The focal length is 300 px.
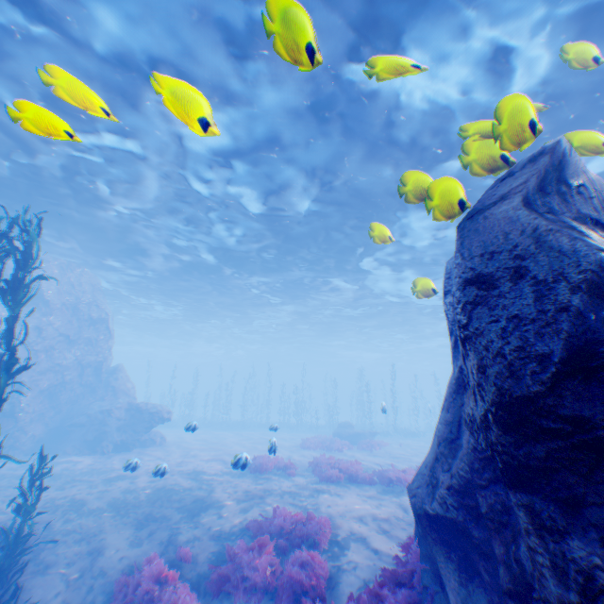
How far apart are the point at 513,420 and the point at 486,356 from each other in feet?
2.00

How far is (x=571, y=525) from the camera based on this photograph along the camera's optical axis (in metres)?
2.43

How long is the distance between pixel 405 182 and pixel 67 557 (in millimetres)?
12087

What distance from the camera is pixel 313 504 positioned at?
10.6m

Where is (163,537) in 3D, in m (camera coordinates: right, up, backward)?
(-4.11, -7.01, -8.98)

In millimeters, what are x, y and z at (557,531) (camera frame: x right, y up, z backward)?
(2062, -1856, -2439)

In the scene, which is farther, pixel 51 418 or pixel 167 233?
pixel 51 418

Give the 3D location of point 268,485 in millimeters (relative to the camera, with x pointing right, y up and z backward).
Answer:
(-1409, -7721, -12703)

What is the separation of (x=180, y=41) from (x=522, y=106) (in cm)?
917

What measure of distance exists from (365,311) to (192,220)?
839 inches

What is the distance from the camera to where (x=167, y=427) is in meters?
34.7

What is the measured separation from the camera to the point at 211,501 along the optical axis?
1099 cm

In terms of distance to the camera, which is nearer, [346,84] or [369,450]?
[346,84]

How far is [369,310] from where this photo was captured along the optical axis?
105 feet

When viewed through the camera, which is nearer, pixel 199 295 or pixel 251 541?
pixel 251 541

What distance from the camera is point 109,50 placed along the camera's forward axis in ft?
28.1

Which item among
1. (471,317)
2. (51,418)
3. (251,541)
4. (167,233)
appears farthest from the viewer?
(51,418)

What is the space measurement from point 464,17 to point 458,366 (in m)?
8.74

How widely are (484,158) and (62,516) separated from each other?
47.8 feet

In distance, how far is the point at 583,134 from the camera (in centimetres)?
417

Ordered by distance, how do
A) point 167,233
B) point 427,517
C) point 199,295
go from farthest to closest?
point 199,295
point 167,233
point 427,517

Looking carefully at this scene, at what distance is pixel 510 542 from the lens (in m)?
3.27

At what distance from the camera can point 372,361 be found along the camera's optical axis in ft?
240
